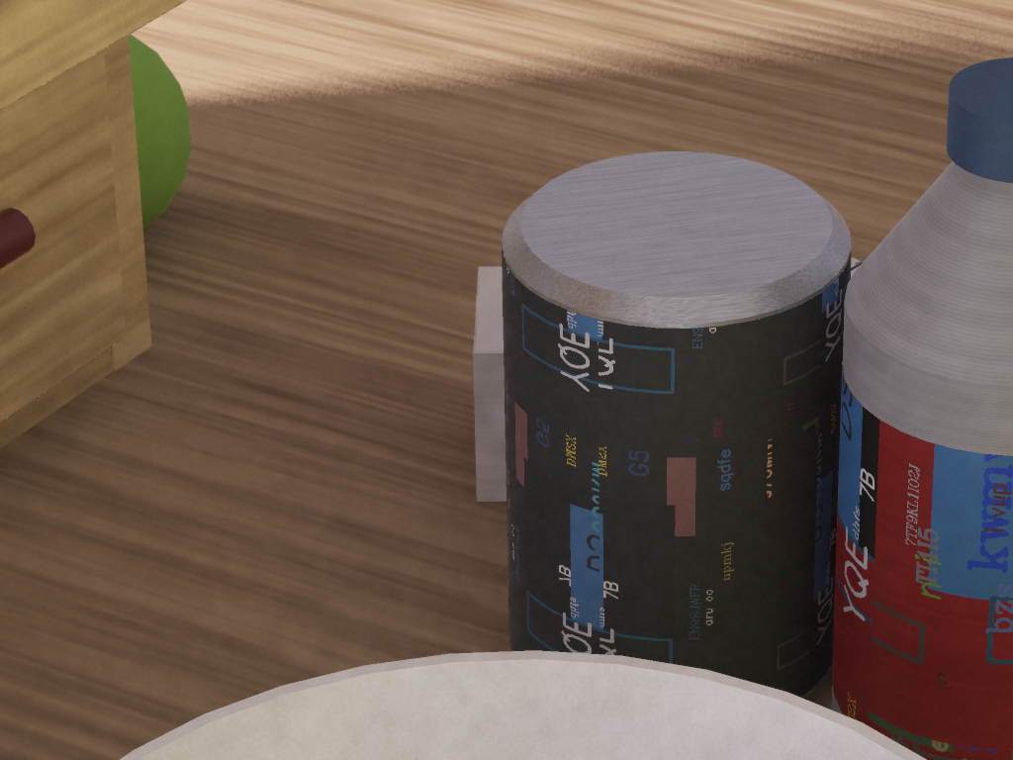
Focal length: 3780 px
Need to know the nearer one: the can seen at (676, 416) or point (148, 128).
Answer: When the can seen at (676, 416) and point (148, 128) are compared by distance to the camera, the closer is the can seen at (676, 416).
Need to know the nearer one: point (80, 508) or point (861, 426).
Answer: When point (80, 508) and point (861, 426) are compared by distance to the camera, the closer is point (861, 426).
Need to know the nearer one: point (380, 696) or point (119, 363).
Answer: When point (380, 696) and point (119, 363) are compared by distance to the camera, the closer is point (380, 696).
Need to know the nearer one: point (660, 681) or point (182, 528).
Answer: When point (660, 681) and point (182, 528) are compared by distance to the camera, the closer is point (660, 681).
